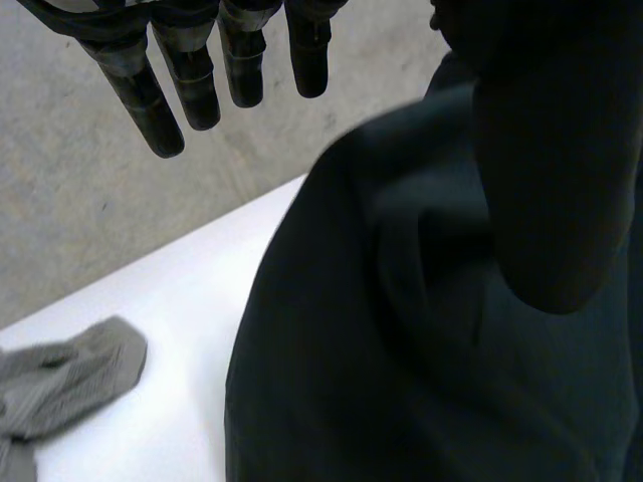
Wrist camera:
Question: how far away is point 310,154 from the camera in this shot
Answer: 720mm

